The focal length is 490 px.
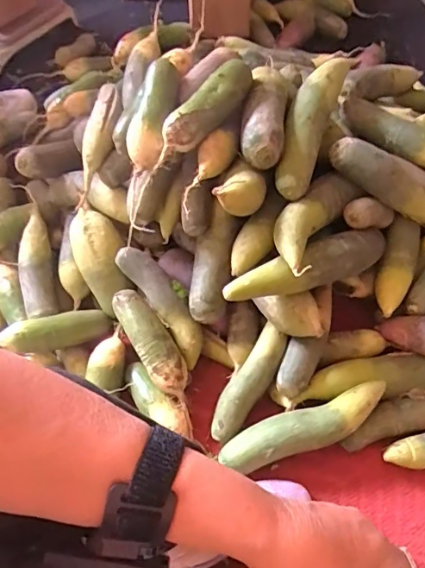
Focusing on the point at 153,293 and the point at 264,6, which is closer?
the point at 153,293

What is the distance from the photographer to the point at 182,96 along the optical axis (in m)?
0.707

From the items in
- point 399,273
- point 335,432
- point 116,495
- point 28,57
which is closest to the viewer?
point 116,495

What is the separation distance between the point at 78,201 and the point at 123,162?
0.107m

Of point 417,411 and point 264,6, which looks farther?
point 264,6

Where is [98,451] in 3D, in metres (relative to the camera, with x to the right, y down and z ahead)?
(-0.059, 0.087, 0.255)

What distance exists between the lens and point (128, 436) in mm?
266

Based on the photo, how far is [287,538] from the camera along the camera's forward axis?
0.257m

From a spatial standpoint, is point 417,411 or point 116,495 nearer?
point 116,495

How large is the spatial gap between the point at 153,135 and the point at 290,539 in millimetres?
571

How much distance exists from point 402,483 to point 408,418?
0.100 metres

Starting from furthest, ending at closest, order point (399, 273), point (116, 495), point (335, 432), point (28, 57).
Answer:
point (28, 57)
point (399, 273)
point (335, 432)
point (116, 495)

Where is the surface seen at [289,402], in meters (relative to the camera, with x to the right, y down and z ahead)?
(0.120, 0.185, 0.744)

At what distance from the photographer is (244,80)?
714mm

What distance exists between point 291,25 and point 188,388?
1067 mm

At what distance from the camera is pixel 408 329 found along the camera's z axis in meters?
0.759

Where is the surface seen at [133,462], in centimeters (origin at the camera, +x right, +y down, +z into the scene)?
(-4.2, 9.5, 25.9)

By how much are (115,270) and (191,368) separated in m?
0.202

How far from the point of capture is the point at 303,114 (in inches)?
28.61

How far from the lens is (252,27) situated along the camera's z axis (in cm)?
134.1

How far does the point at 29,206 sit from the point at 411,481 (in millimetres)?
784

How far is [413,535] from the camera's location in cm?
66.5

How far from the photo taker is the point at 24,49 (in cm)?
127.9
